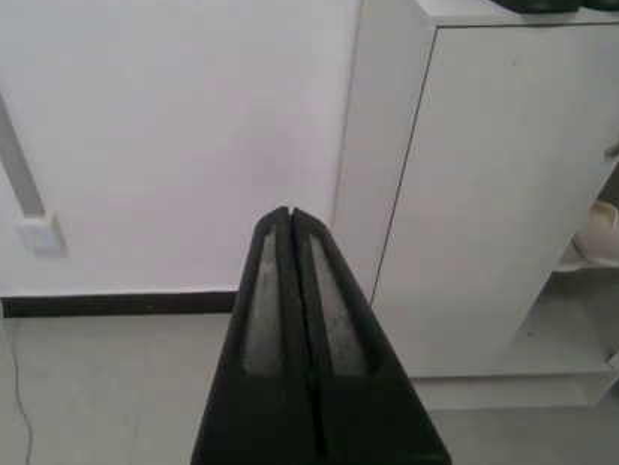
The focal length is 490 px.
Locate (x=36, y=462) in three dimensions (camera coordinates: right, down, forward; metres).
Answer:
(-0.571, 0.483, 0.949)

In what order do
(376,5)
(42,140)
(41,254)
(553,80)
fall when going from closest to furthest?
1. (553,80)
2. (376,5)
3. (42,140)
4. (41,254)

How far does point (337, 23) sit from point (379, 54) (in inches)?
5.91

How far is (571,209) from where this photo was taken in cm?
72.6

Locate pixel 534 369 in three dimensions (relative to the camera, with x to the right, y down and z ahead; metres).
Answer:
(0.459, 0.285, 1.067)

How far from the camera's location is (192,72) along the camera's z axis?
0.829 metres

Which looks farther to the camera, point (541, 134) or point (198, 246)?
point (198, 246)

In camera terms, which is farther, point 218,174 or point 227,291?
point 227,291

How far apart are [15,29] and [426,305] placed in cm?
80.4

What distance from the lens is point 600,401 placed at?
47.75 inches

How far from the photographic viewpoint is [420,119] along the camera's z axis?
585 millimetres

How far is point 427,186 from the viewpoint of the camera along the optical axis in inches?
25.90

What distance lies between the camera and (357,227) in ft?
2.865

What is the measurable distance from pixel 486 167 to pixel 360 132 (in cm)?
24.1

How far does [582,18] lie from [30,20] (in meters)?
0.751

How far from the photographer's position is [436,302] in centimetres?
83.8

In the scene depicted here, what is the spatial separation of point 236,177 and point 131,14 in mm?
353

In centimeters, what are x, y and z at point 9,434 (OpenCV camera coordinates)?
(-65.1, 43.9, 98.0)

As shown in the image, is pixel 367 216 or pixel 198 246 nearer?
pixel 367 216

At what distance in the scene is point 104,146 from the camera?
89.4cm

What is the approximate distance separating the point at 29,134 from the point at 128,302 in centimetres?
48.4

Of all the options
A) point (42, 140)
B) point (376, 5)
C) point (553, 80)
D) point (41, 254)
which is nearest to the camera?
point (553, 80)

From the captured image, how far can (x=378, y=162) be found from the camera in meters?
0.744
